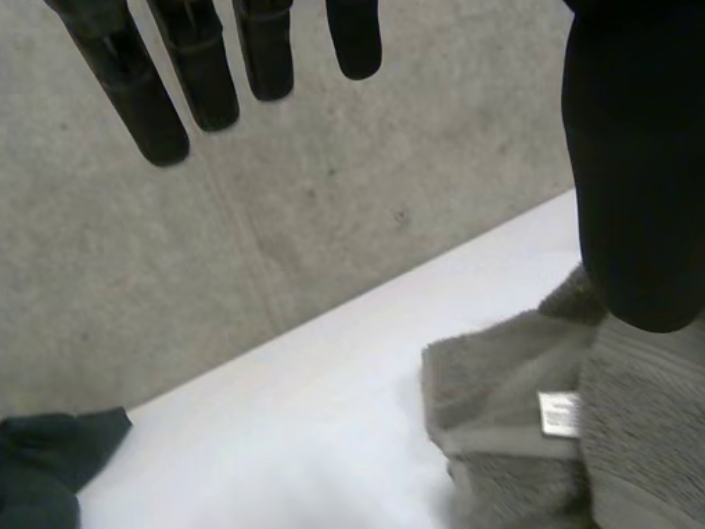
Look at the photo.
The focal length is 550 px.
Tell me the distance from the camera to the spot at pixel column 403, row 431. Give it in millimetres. about 385mm
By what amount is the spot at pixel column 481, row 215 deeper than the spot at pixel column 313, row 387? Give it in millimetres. about 303mm
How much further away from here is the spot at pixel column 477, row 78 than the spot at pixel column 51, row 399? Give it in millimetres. about 186mm
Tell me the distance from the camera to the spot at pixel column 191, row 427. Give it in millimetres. about 527mm
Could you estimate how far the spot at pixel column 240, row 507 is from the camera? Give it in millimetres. about 370mm
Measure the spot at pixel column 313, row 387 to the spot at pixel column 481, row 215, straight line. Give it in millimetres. about 424mm
